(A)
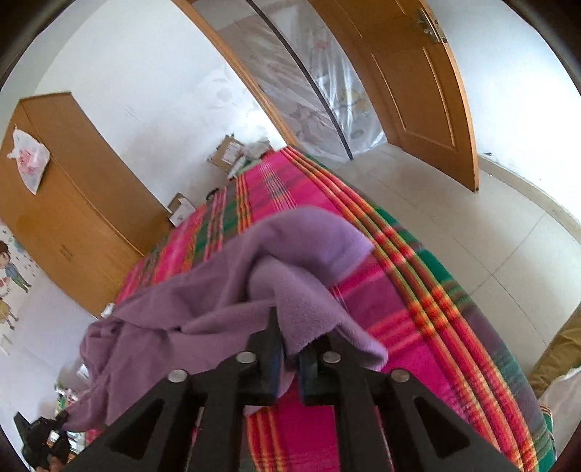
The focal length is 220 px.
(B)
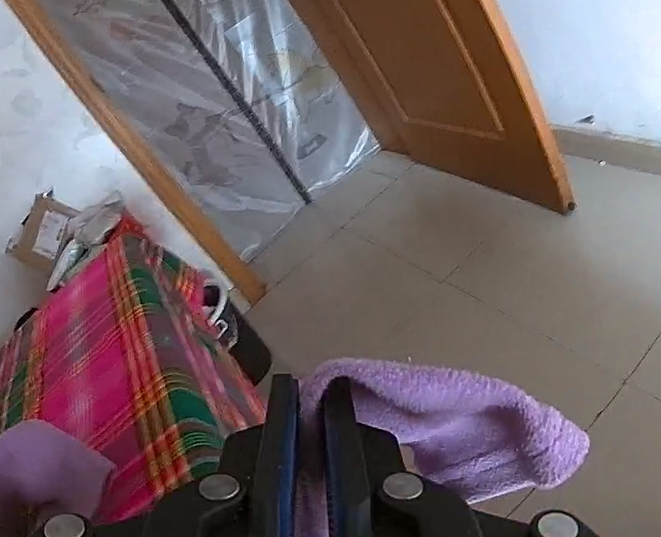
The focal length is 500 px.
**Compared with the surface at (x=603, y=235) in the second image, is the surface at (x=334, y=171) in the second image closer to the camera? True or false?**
false

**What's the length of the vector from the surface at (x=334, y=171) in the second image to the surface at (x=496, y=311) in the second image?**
116 centimetres

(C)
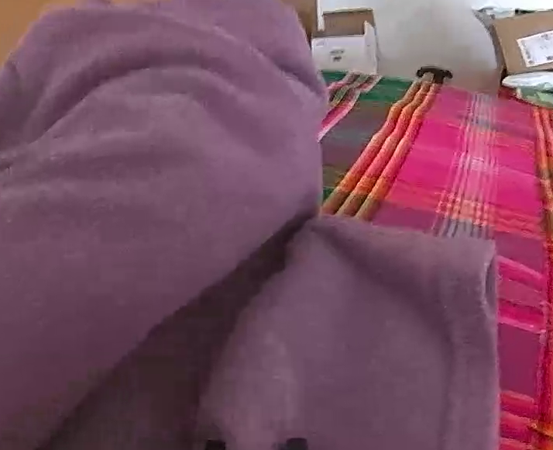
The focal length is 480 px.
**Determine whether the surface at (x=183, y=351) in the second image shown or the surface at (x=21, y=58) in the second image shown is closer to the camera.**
the surface at (x=183, y=351) in the second image shown

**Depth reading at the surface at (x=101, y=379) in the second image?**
39 centimetres

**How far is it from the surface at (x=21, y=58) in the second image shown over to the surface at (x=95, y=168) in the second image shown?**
43 centimetres

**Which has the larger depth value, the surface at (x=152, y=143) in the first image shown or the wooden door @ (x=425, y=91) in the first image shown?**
the surface at (x=152, y=143) in the first image shown

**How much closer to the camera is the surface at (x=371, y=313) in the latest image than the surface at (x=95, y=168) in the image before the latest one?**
126 centimetres

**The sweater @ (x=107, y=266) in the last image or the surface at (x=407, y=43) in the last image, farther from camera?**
the surface at (x=407, y=43) in the last image

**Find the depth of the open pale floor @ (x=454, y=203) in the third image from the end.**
94 centimetres

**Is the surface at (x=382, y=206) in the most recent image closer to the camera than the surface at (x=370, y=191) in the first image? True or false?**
true

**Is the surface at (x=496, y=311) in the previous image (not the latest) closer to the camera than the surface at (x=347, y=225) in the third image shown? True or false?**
false

